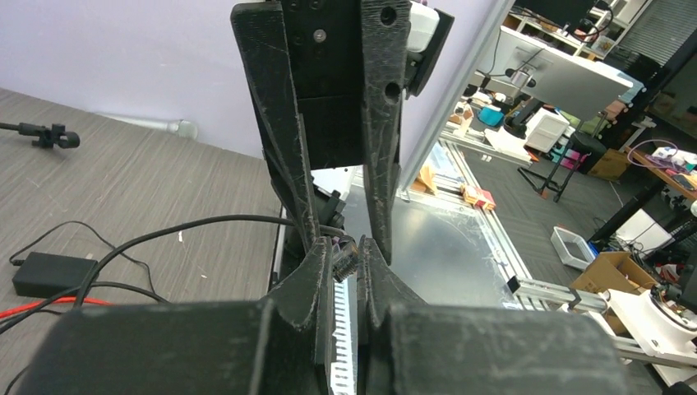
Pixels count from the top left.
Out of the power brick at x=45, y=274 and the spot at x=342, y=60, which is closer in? The spot at x=342, y=60.
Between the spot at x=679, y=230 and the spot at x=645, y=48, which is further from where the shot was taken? The spot at x=645, y=48.
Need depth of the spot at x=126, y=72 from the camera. 0.725 metres.
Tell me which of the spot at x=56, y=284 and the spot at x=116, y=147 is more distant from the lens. The spot at x=116, y=147.
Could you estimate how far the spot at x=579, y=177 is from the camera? 4.479 metres.
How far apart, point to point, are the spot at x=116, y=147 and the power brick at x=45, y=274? 0.327 metres.
